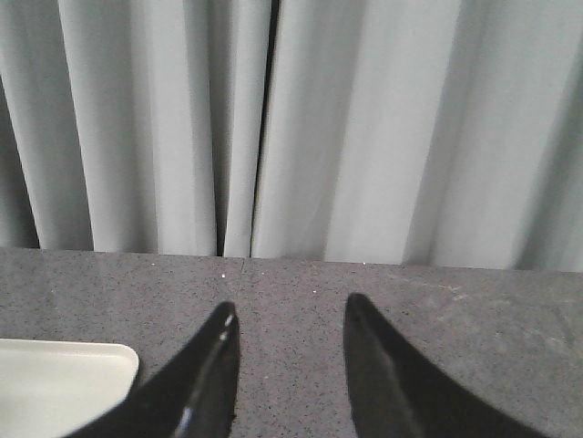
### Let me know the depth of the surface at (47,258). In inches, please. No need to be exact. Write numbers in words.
twenty-six inches

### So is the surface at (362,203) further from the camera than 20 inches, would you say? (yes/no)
yes

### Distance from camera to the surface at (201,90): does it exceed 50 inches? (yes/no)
no

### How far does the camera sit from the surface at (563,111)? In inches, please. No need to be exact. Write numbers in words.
twenty-three inches

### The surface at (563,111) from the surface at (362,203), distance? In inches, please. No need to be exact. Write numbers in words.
eleven inches

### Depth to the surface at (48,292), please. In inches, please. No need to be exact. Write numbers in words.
twenty-three inches

